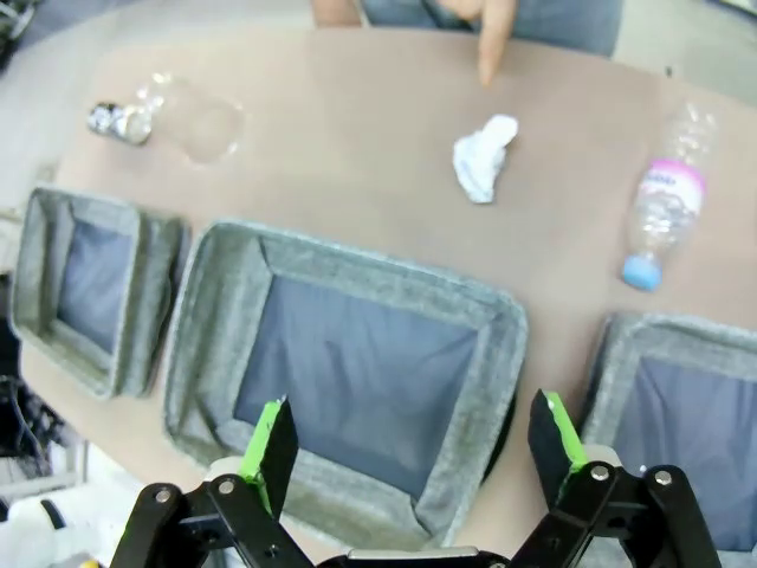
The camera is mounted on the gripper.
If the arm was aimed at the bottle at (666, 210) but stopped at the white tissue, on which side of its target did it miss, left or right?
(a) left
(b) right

a

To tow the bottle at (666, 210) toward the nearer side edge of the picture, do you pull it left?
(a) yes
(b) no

b

